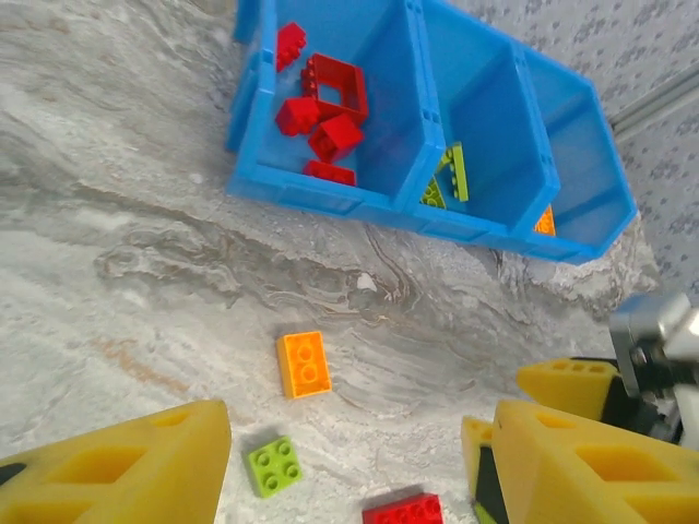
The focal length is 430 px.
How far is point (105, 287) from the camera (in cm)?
30.2
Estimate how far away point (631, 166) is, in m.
0.863
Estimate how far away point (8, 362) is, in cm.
26.1
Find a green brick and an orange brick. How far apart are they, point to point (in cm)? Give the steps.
Green brick: pixel (275, 468), depth ≈ 29.7 cm
Orange brick: pixel (299, 349), depth ≈ 33.8 cm
Offset in the image plane ≈ 7.6 cm
Depth offset = 33.8 - 29.7 = 4.1 cm
Distance = sqrt(offset in the image plane^2 + depth offset^2) = sqrt(7.6^2 + 4.1^2) = 8.6 cm
